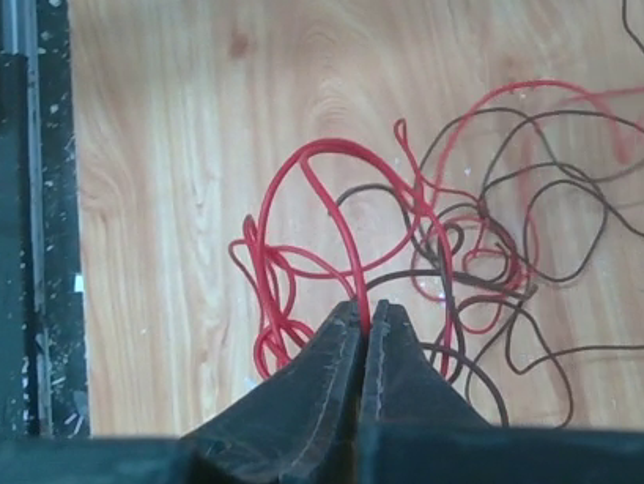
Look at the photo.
From the spot at column 244, row 120, how far is the spot at column 430, row 415 (cm)? Just the number.
34.0
Give the depth of the spot at column 465, row 360 relative to the camera. Report lengths in cm. Just the number.
33.5
Does the camera see the spot at column 458, row 59 from a shorter distance than the spot at column 430, row 415? Answer yes or no.
No.
Estimate depth: the spot at column 447, row 333. Report lengths in cm. Just the number.
34.5
Need depth of the spot at column 244, row 120 from the camera. Report lengths in cm. Just the number.
40.7
From the camera, how far is the spot at column 214, row 145 (cm)? Just the number.
41.0
